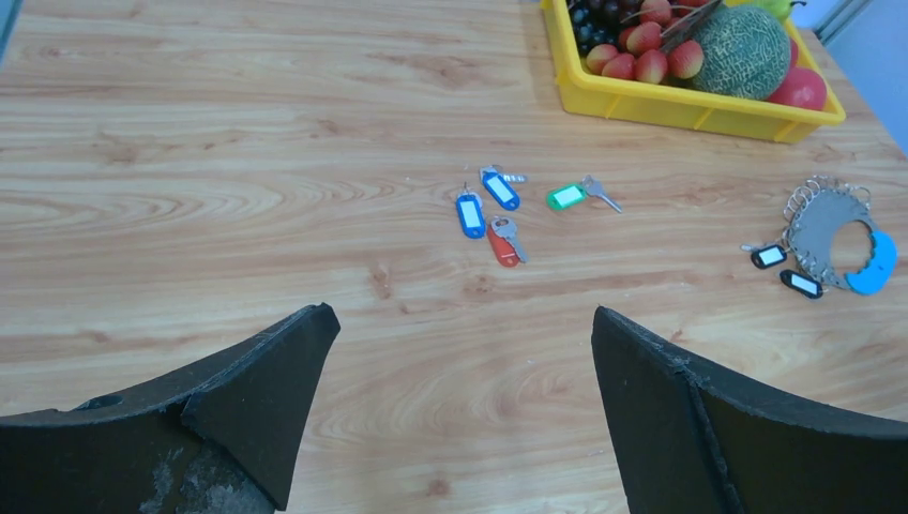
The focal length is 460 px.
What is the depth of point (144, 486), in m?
0.064
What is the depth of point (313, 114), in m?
0.472
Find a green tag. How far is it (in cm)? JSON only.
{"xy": [569, 195], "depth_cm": 48.9}
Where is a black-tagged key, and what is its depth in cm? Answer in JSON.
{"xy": [796, 281], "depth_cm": 50.1}
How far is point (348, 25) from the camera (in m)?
0.547
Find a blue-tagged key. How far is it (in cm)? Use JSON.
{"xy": [499, 187], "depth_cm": 47.3}
